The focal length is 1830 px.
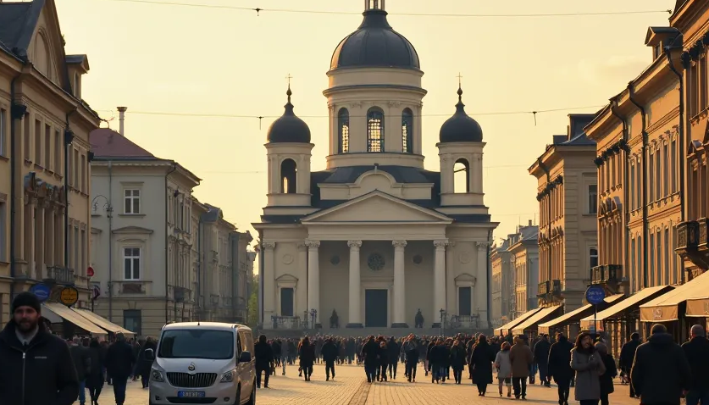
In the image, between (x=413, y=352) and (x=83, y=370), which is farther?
(x=413, y=352)

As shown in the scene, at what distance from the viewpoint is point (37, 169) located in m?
59.9

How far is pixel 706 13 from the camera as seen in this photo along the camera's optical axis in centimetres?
4468

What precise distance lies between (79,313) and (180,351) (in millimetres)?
26544

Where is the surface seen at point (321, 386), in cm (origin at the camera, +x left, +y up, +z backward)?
(96, -535, -5331)

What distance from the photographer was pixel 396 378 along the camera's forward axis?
66712mm

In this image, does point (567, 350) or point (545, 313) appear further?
point (545, 313)

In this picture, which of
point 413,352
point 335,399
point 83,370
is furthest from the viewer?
point 413,352

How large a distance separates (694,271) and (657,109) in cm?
1312

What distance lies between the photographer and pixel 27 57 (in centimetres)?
5594

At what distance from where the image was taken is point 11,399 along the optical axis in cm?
1112

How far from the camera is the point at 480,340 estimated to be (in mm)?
45058

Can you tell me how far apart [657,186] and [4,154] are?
2054 centimetres

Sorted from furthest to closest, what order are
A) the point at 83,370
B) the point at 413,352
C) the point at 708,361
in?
the point at 413,352 > the point at 83,370 > the point at 708,361

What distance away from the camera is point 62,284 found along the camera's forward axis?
62.6m

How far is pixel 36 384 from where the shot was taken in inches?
439

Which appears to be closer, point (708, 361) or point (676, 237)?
point (708, 361)

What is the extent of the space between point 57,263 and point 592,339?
37442 mm

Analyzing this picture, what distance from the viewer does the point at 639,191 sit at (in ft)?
209

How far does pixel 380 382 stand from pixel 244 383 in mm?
27137

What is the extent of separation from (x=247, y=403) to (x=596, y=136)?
42.9 metres

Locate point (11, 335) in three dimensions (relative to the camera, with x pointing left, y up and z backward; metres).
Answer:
(2.10, -0.81, -11.25)

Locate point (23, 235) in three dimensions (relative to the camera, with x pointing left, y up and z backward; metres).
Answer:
(10.40, -1.02, -57.65)
